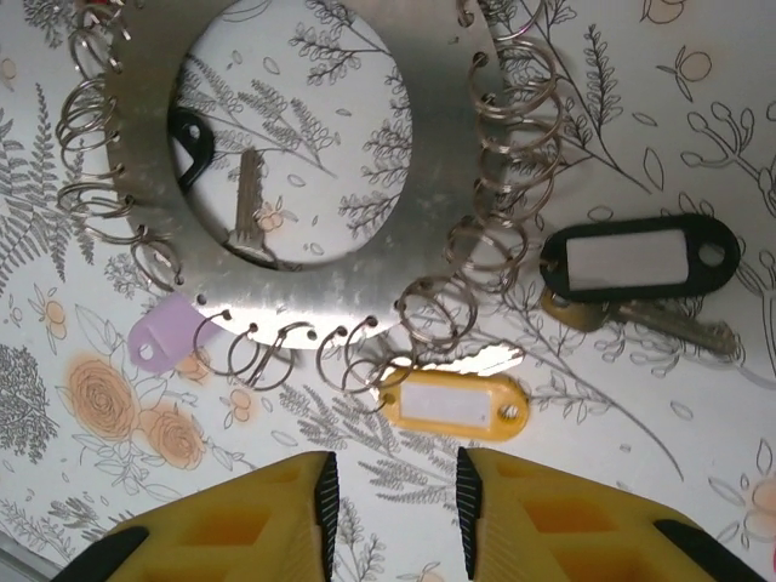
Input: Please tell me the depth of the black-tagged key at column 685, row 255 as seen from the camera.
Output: About 126 millimeters
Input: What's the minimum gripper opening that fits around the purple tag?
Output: About 22 millimeters
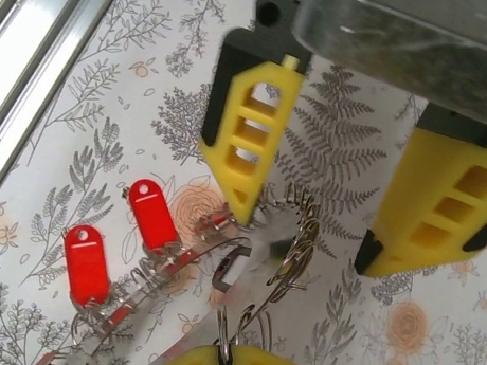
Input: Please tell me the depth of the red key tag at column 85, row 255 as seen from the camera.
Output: About 244 millimeters
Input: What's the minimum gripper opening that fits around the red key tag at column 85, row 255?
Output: About 22 millimeters
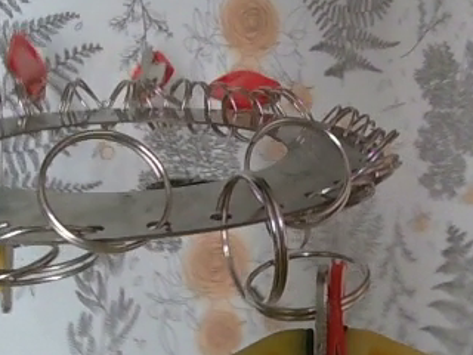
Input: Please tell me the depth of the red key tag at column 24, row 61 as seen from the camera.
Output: About 288 millimeters
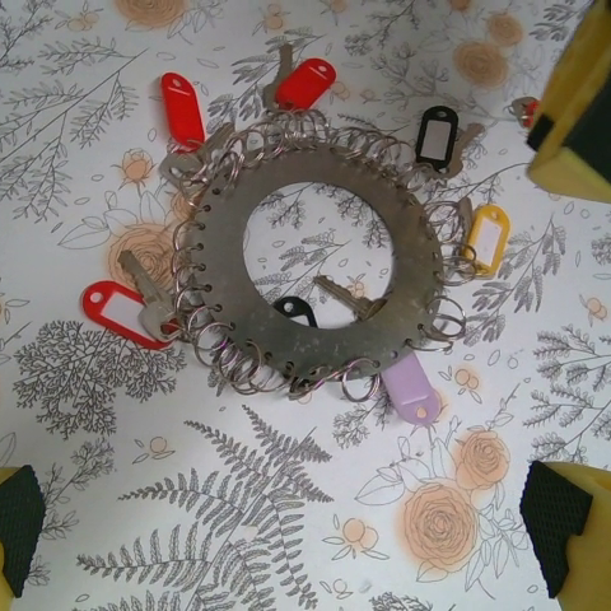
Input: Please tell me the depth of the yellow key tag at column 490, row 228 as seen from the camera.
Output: About 292 millimeters
